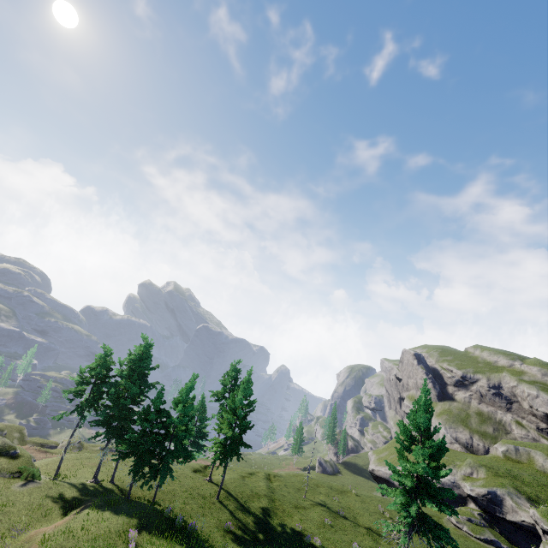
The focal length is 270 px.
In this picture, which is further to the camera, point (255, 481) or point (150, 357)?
point (255, 481)

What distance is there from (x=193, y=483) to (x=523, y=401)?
64.2 meters

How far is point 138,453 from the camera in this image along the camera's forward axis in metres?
23.7

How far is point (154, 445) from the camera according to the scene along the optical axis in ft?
76.1

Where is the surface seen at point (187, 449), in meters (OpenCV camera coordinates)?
(-7.63, 15.37, 24.05)

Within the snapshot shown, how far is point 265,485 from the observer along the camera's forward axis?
34.2 m

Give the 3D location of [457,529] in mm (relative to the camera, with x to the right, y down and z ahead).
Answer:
(23649, 32911, 35281)

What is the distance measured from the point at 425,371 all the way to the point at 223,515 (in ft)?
199

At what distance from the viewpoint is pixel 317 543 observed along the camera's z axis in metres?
25.7

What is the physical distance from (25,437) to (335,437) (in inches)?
2746

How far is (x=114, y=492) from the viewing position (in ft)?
80.5

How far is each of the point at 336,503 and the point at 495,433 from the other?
4083cm

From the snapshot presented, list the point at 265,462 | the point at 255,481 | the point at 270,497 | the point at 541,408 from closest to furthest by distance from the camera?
the point at 270,497, the point at 255,481, the point at 541,408, the point at 265,462

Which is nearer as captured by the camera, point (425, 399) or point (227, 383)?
point (425, 399)

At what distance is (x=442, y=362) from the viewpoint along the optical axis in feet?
234

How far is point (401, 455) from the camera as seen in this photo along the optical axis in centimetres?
2283

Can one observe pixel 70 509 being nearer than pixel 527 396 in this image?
Yes

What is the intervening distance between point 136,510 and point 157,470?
3.19 m

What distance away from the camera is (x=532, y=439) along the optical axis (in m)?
51.8

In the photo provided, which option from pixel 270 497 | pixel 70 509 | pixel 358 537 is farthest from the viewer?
pixel 270 497

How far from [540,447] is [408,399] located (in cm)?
2760

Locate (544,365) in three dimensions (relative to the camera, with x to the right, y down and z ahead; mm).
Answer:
(59896, 20218, 60750)

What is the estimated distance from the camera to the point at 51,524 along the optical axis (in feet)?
63.0
